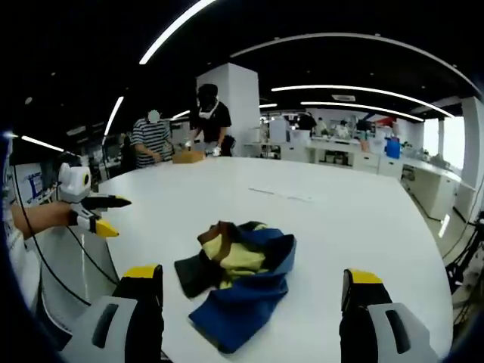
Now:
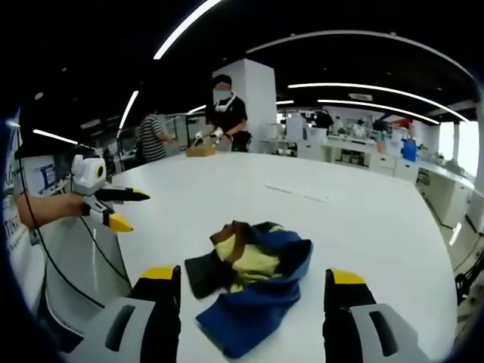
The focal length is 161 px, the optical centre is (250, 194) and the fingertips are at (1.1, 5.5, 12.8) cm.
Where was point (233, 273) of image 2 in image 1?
[221, 271]
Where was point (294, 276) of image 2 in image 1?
[280, 270]
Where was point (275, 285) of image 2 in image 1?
[262, 279]
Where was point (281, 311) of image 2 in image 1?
[270, 305]
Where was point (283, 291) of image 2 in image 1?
[271, 285]
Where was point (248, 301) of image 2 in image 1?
[237, 296]
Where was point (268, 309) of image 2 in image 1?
[257, 304]
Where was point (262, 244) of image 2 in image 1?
[247, 242]
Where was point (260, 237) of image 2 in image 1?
[245, 235]
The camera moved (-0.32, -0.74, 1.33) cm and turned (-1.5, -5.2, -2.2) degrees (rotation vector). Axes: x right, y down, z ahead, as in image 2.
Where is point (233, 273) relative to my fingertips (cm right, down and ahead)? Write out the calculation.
Match in image 1: (221, 271)
Lens distortion: small
Corrected for the turn = (221, 271) rotated by (1.5, 5.2, 2.2) degrees = (233, 264)
Shift in y = 264 − 273 = -9 px, too small to triangulate
Depth by eye ≈ 23.9 cm
Right of the camera ≈ -2.7 cm
Down from the camera ≈ 12.9 cm
Offset = (right, down, depth) − fingertips = (-2.7, 12.9, 23.9) − (1.1, 5.5, 12.8) = (-3.8, 7.4, 11.1) cm
Between the fingers? no
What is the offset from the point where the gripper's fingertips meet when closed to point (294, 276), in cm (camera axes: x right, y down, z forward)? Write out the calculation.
Match in image 1: (280, 270)
Lens distortion: too large to triangulate
Depth by eye ≈ 19.8 cm
Right of the camera ≈ 6.2 cm
Down from the camera ≈ 11.5 cm
Offset = (right, down, depth) − fingertips = (6.2, 11.5, 19.8) − (1.1, 5.5, 12.8) = (5.1, 6.0, 7.0) cm
Between the fingers? no
